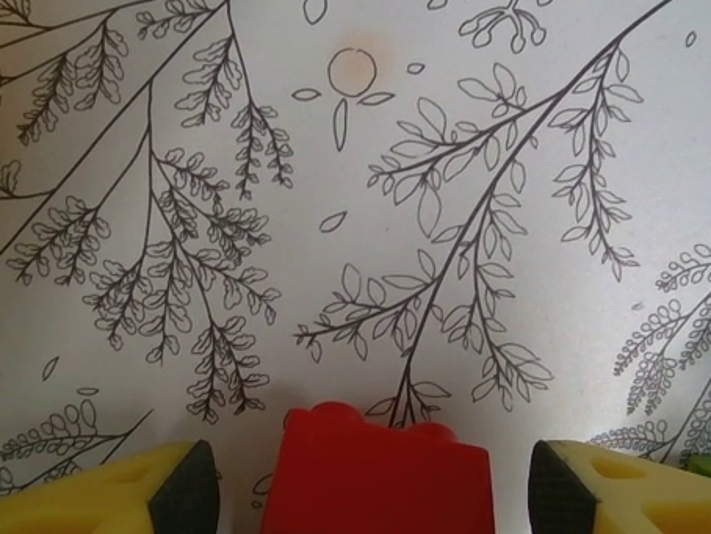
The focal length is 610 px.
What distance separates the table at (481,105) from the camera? Approx. 113 mm
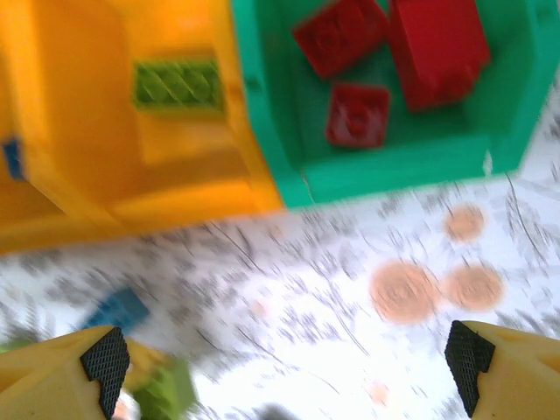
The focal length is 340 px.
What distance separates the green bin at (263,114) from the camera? Approx. 148 mm
